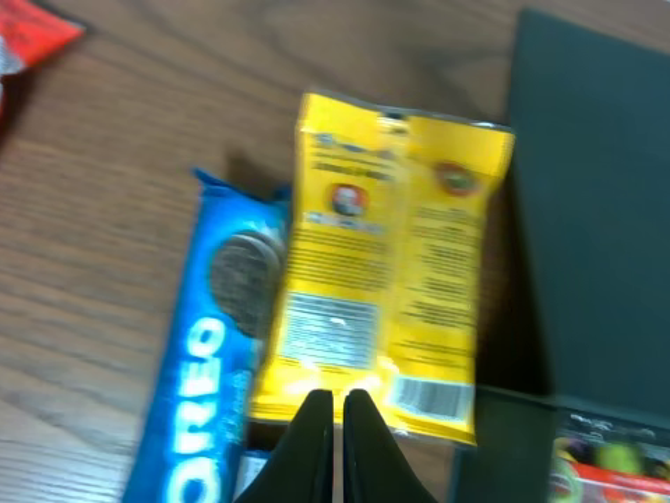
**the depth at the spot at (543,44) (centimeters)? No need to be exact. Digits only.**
29

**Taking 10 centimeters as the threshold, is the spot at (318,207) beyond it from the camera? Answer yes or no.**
Yes

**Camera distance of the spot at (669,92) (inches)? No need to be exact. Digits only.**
12

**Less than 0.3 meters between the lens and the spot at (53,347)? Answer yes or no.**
Yes

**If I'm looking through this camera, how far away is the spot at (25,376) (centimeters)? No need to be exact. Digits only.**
22

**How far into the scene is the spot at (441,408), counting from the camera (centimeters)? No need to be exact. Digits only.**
22

